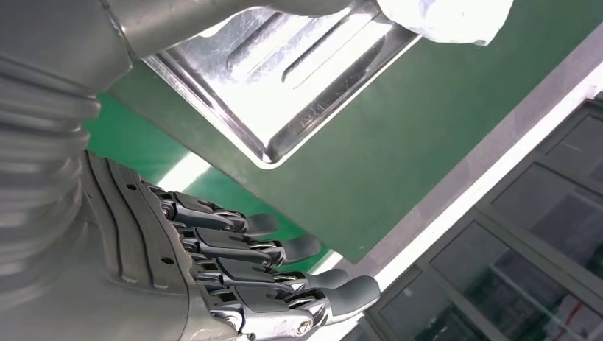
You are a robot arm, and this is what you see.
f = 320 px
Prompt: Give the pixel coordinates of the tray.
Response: (288,88)

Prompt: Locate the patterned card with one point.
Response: No patterned card in view, so I can't say.

